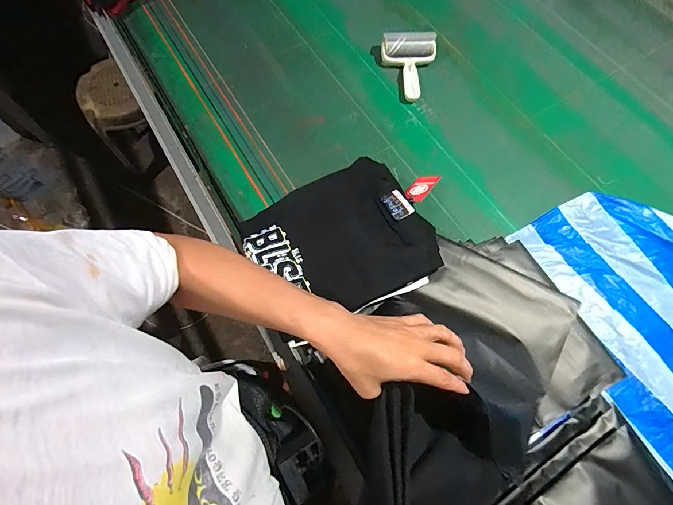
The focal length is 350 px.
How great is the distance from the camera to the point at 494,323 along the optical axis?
1.862 ft

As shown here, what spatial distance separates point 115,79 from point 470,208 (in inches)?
51.77

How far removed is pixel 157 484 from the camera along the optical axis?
0.253 metres

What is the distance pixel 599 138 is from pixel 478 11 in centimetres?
43.4

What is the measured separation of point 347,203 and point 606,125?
57.8 centimetres

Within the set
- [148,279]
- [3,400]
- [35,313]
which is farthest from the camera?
[148,279]

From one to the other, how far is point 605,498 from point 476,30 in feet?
3.065

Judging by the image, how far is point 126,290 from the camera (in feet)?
1.010

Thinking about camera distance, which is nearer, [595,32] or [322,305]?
[322,305]

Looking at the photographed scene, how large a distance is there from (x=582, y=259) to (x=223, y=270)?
1.932 ft

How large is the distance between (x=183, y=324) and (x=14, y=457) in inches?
51.90

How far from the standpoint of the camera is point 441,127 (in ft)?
2.403

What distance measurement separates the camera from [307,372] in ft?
1.856

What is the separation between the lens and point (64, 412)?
8.22 inches

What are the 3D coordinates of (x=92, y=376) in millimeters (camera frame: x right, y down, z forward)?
(-165, 84, 239)

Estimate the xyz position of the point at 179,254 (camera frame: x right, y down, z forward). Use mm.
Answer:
(-174, 2, 390)

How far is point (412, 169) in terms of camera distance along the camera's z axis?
2.302ft

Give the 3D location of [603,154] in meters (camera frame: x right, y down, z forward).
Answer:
(0.527, -0.195, 0.696)

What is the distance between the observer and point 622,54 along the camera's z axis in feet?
2.585

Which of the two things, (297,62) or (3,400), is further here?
(297,62)

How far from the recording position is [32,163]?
1.603 meters

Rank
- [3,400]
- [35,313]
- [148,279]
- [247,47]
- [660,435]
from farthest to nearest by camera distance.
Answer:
[247,47]
[660,435]
[148,279]
[35,313]
[3,400]

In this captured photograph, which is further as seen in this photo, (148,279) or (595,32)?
(595,32)
